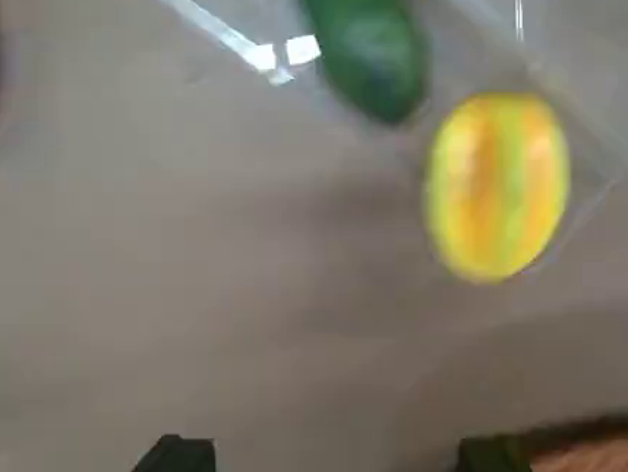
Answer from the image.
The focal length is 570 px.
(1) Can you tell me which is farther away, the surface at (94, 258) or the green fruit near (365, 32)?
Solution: The farther one is the surface at (94, 258).
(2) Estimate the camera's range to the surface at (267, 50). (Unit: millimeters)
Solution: It's about 367 mm away.
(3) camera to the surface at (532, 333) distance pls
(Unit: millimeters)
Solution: Approximately 400 mm.
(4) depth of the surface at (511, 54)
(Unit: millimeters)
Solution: The surface at (511, 54) sits about 357 mm away.
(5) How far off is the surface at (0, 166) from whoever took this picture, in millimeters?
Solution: 395 mm, roughly.
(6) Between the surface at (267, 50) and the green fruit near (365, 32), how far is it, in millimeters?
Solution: 103 mm
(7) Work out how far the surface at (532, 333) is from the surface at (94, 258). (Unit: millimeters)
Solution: They're about 315 mm apart.
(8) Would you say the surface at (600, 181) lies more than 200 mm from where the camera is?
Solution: Yes
